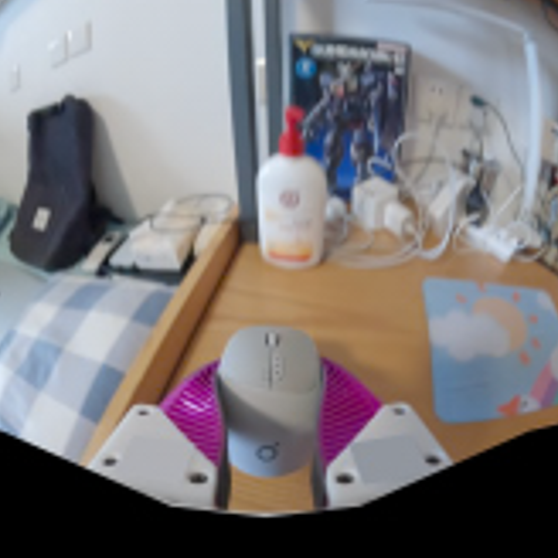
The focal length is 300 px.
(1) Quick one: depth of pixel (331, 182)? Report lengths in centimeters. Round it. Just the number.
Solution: 50
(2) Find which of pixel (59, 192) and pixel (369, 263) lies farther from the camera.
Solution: pixel (59, 192)
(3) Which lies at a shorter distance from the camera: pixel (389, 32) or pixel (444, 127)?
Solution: pixel (389, 32)
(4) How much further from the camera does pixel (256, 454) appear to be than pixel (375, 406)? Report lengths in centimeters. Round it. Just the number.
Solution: 3
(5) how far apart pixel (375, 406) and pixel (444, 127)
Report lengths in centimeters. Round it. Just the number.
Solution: 55
